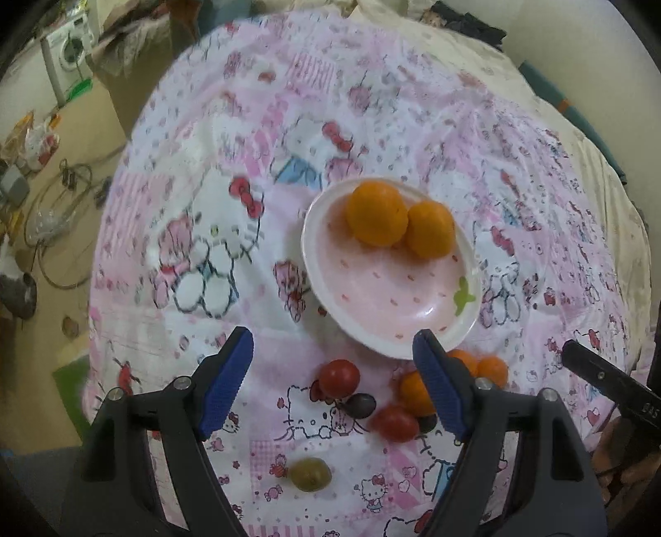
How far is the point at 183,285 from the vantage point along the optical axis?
0.177 metres

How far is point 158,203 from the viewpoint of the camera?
21.1cm

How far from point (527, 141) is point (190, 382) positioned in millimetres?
780

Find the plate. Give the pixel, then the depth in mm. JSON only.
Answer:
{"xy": [392, 296], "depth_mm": 240}

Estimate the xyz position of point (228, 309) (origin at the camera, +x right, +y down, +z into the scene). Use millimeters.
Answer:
(-80, 34, 182)

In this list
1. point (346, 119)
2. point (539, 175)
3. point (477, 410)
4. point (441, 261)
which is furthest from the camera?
point (539, 175)

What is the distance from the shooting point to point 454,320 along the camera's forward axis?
0.752 feet

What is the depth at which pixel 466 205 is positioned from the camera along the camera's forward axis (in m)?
0.308

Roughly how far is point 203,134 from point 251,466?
323mm

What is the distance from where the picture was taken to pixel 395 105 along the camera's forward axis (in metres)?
0.356

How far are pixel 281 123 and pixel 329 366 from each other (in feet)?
0.931

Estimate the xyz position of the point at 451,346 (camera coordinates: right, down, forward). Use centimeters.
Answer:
(10.7, 7.3, 20.3)

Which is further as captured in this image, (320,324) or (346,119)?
(346,119)

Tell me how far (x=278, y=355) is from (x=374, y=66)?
50.4 centimetres

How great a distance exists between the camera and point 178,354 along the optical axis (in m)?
0.155

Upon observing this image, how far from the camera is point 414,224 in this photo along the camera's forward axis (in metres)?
0.241

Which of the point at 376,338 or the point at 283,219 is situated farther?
the point at 283,219

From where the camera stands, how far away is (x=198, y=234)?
19.1 cm
